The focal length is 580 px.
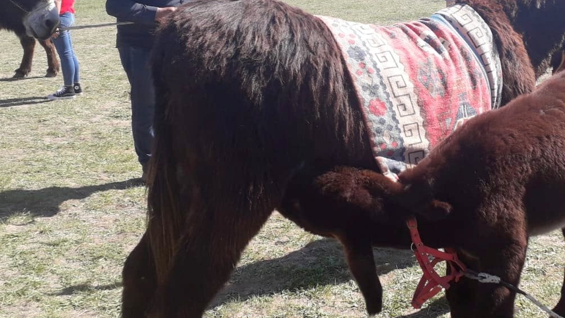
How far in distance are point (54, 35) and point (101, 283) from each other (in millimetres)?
3125

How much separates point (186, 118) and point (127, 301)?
2.95 feet

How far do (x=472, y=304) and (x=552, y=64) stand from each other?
1741 mm

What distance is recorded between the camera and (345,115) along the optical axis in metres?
2.24

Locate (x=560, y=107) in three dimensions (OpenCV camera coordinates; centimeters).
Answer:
(120, -22, 240)

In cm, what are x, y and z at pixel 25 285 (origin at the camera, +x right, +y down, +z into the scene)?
(-154, 76, 372)

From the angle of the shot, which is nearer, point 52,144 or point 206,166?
point 206,166

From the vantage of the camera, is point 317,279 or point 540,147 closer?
point 540,147

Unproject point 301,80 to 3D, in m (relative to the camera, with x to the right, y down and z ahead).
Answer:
(0.07, -0.29, 2.17)

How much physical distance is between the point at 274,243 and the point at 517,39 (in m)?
2.22

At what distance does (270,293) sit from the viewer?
3525 mm

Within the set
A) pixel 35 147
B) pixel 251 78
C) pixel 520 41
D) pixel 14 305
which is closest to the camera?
pixel 251 78

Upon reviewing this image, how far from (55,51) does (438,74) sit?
29.8 feet

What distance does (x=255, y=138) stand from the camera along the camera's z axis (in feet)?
6.88

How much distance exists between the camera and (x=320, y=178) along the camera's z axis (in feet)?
6.84

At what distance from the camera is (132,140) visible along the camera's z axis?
670 cm

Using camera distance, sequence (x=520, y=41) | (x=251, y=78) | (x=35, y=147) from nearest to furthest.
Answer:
(x=251, y=78)
(x=520, y=41)
(x=35, y=147)

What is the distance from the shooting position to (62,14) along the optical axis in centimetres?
832

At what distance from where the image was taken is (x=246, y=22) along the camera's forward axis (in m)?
2.19

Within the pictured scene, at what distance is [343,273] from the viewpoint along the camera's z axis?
12.2ft

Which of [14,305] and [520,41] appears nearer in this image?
[520,41]

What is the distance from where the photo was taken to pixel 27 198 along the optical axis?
204 inches

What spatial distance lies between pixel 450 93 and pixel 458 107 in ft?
0.25
